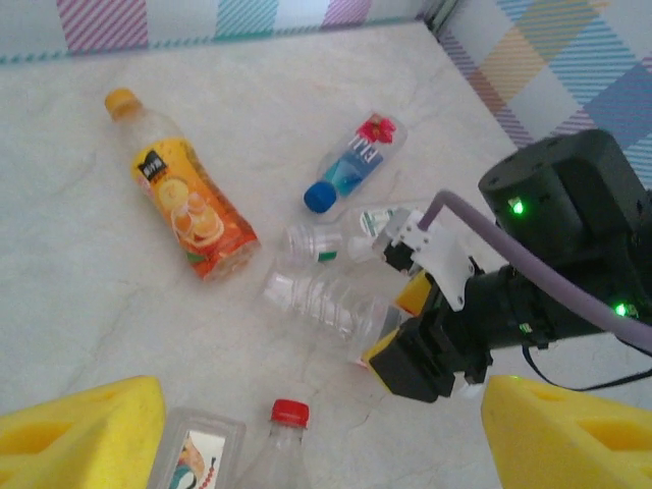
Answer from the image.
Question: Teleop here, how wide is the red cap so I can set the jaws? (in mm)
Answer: around 18 millimeters

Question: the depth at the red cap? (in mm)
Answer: around 312 millimeters

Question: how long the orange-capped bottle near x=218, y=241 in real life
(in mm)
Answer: around 207 millimeters

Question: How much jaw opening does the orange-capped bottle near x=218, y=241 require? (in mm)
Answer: around 54 millimeters

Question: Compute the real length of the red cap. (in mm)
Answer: around 28 millimeters

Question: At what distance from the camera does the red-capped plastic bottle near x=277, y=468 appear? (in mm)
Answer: around 310 millimeters

